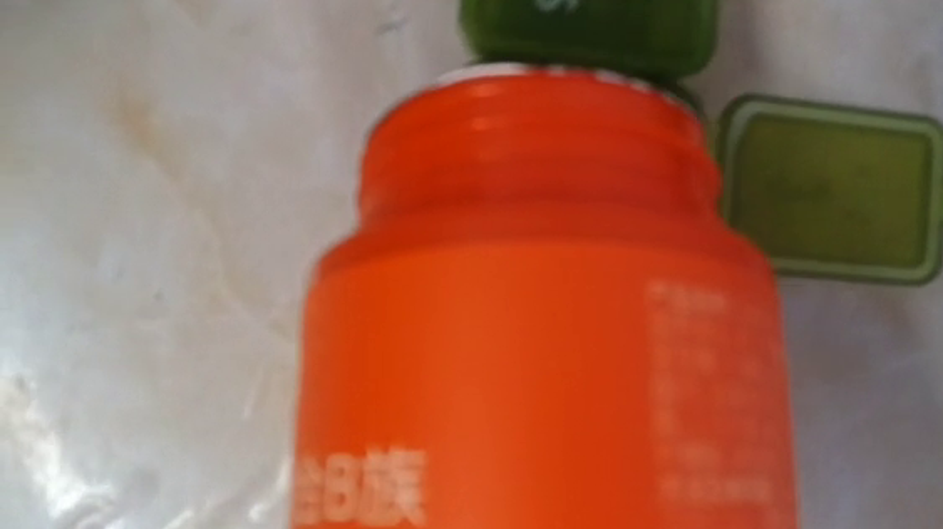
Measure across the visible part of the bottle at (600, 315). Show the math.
True size: about 4.6 cm
Edge pixels: (305, 315), (779, 315)
Apparent size = 779 - 305 = 474 px
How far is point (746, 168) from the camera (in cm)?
13.4
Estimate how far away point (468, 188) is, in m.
0.08
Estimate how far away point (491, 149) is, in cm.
7.9
